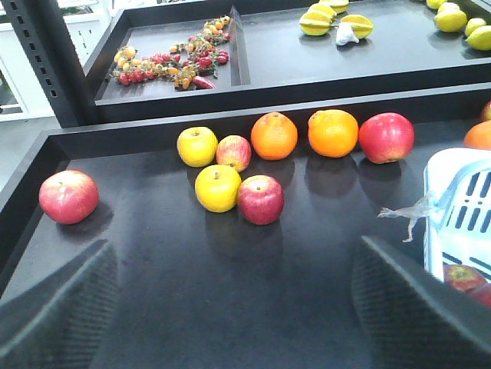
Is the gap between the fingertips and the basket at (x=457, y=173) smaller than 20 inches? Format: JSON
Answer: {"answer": true}
